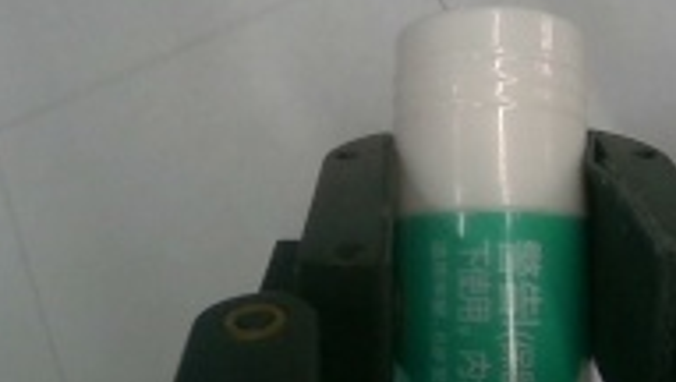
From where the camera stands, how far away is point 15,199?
0.494 ft

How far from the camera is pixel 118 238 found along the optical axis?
0.145 meters

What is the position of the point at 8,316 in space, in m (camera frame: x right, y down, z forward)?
(-0.058, 0.022, 0.144)

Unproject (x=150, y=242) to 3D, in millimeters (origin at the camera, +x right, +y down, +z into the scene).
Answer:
(-33, 9, 144)

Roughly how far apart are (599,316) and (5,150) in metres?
0.120

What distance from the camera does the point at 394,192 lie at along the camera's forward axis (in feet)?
0.275

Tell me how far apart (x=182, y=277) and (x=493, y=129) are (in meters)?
0.082

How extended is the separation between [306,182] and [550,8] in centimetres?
5.8

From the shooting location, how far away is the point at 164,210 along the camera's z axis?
14.6 centimetres

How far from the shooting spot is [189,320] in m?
0.139

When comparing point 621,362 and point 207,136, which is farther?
point 207,136

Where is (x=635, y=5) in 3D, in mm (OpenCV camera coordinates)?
(58, -36, 144)

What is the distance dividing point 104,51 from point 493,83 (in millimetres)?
103

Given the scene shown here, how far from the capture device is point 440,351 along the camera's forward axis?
7.3 cm

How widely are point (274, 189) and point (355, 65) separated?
0.029m

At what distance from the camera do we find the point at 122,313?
0.141m

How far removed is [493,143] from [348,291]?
0.020 meters

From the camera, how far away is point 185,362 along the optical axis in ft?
0.211

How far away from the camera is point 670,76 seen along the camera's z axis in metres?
0.139

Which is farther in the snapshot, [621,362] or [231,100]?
[231,100]

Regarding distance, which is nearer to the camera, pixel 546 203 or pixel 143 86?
pixel 546 203
